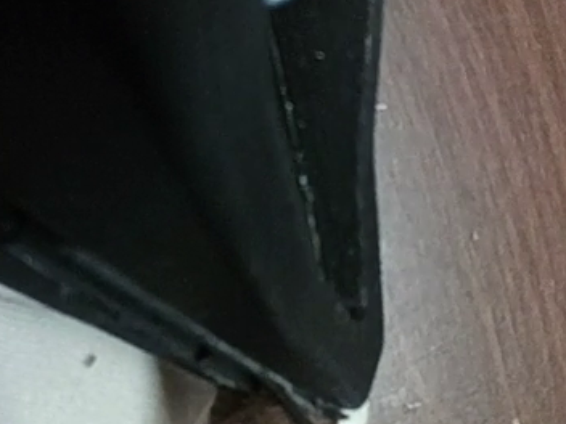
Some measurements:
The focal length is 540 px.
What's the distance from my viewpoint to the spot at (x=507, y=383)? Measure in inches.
The camera is 4.7 inches from the spot at (x=507, y=383).
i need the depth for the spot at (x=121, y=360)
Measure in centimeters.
8.9 centimeters, roughly.
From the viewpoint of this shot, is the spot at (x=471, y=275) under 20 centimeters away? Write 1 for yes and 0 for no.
1
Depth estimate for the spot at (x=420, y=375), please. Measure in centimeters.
I'd say 11.3 centimeters.
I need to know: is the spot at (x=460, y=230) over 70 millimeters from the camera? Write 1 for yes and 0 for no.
1
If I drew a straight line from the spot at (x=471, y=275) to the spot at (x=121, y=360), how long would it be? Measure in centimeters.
7.7 centimeters
